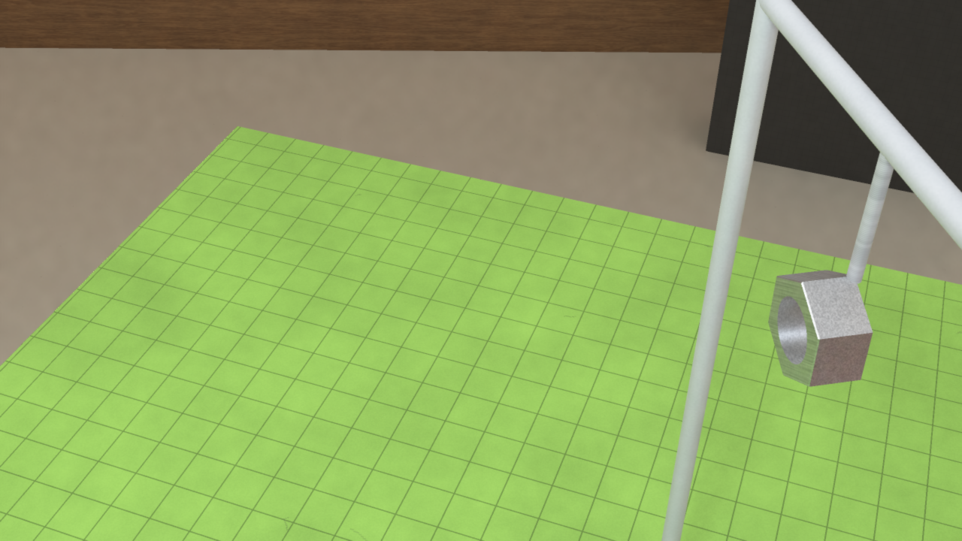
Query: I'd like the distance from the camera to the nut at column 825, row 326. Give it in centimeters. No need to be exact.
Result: I'd estimate 27cm.
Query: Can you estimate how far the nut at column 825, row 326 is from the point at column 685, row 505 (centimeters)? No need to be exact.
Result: Close to 18cm.
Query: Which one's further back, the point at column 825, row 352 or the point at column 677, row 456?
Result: the point at column 677, row 456
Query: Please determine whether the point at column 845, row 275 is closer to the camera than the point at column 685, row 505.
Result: yes
